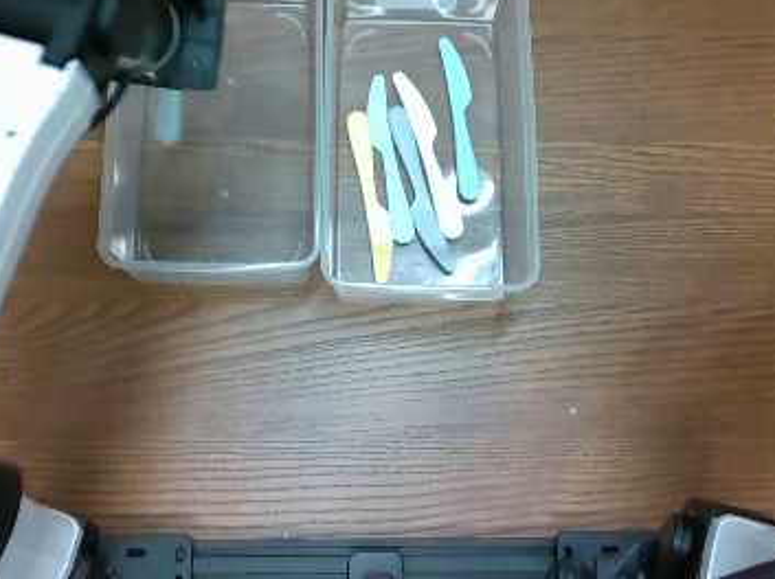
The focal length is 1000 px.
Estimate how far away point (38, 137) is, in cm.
44.6
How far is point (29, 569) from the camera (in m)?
0.612
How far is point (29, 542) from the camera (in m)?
0.598
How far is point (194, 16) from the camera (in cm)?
64.0
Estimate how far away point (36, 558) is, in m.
0.618
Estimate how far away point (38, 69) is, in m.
0.445
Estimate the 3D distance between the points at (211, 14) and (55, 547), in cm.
35.7
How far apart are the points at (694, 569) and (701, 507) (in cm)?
4.3
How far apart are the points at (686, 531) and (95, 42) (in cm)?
53.5
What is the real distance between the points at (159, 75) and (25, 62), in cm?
19.9
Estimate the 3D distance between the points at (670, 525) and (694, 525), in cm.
1.9
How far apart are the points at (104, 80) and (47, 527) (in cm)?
30.6
